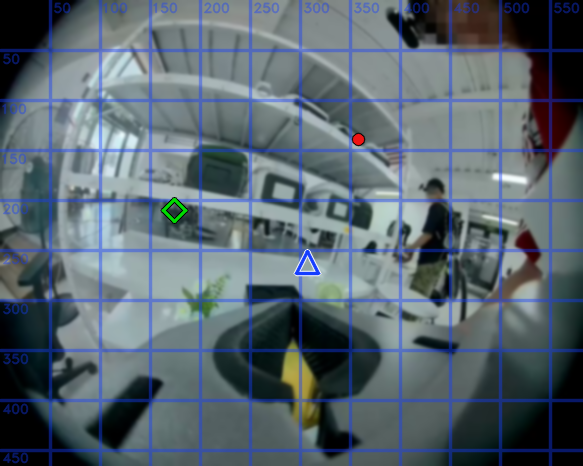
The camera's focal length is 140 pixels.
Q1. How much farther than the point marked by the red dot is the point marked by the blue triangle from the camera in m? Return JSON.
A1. {"result_m": 0.50}

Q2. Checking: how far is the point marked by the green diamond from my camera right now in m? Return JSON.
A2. {"result_m": 2.26}

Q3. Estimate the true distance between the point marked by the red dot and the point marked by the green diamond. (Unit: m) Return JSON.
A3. {"result_m": 3.19}

